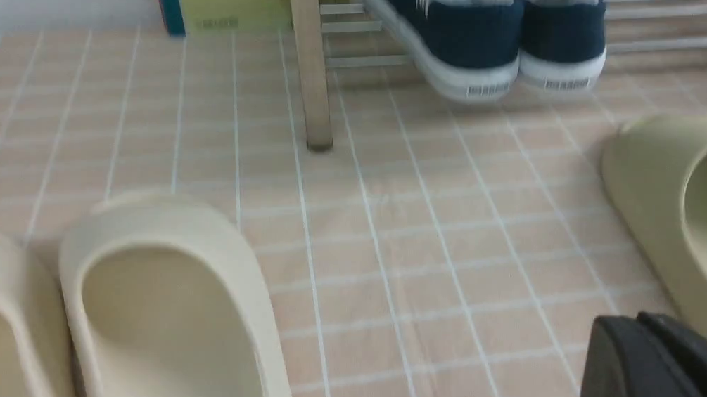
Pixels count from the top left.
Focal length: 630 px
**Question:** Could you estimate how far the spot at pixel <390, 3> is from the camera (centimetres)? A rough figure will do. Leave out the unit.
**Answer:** 52

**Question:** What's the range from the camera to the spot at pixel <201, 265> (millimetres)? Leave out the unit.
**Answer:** 353

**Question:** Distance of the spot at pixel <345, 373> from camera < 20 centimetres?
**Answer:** no

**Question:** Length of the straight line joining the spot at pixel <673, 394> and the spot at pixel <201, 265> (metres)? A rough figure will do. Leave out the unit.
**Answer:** 0.29

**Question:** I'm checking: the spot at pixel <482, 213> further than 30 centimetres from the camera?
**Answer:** yes

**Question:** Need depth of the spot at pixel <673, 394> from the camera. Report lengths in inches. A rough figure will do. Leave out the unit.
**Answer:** 3

